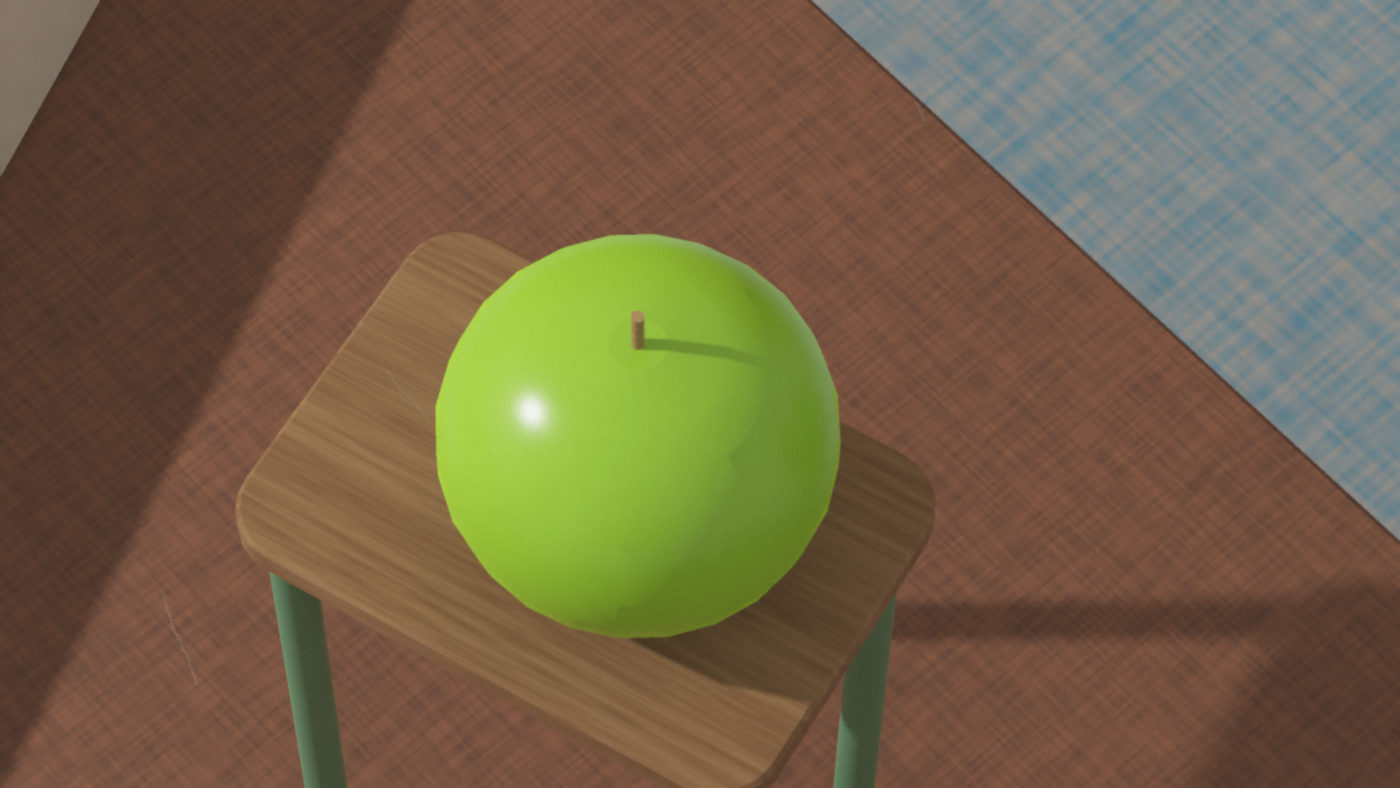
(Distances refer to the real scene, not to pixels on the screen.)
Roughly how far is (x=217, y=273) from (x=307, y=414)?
0.214 meters

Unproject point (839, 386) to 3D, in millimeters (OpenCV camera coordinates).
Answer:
(34, -2, 1081)

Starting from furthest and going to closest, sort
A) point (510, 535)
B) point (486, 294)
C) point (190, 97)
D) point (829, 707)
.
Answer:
1. point (190, 97)
2. point (829, 707)
3. point (486, 294)
4. point (510, 535)

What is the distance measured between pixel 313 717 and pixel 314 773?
2.9 cm

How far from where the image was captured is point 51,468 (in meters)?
1.067

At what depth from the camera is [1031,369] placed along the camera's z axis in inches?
42.66

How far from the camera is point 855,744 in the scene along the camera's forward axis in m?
0.977

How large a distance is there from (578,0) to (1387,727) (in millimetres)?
276

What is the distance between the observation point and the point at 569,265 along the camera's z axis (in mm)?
829

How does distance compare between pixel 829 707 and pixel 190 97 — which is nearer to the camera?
pixel 829 707

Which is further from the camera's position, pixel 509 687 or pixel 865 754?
pixel 865 754

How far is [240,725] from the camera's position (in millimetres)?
1036

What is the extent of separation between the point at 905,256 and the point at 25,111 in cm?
22.0

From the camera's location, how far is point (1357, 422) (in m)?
2.006

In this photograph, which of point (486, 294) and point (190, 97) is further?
point (190, 97)

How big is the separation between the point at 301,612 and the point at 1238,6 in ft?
4.190

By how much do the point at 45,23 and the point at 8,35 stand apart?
23mm

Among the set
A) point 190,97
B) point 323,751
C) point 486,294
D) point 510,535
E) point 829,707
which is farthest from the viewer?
point 190,97

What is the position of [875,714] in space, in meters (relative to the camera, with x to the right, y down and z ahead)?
(0.038, 0.069, 0.965)

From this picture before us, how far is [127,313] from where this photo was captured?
1.088 meters

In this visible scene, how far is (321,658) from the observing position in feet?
3.030

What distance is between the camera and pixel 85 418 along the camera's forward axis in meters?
1.074

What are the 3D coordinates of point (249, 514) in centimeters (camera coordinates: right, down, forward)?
(-8.8, 2.4, 87.5)
